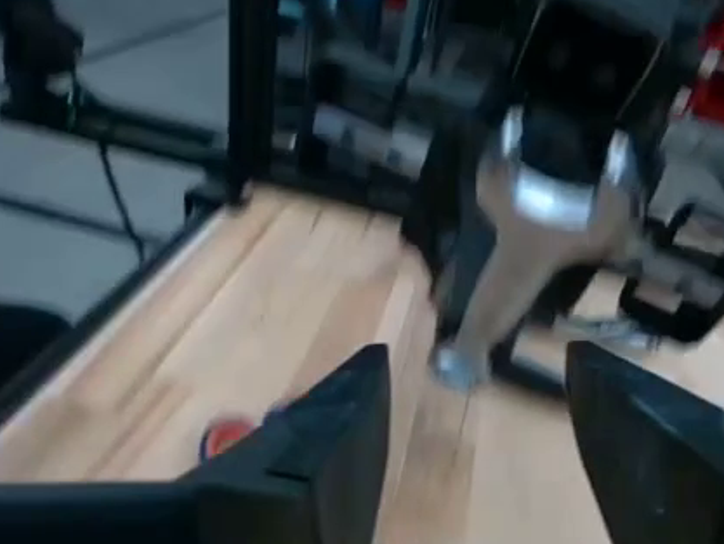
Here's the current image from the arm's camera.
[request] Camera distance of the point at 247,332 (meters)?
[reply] The point at 247,332 lies at roughly 0.429 meters from the camera.
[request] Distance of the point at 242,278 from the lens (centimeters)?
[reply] In this image, the depth of the point at 242,278 is roughly 48.0 centimeters.
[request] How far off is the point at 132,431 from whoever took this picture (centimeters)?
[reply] The point at 132,431 lies at roughly 34.9 centimeters from the camera.
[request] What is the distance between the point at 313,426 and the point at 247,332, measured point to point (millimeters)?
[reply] A straight line from the point at 313,426 to the point at 247,332 would be 367 millimeters long.
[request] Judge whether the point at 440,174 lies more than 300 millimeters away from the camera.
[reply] No
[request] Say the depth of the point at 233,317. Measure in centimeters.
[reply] The distance between the lens and the point at 233,317 is 44.1 centimeters.
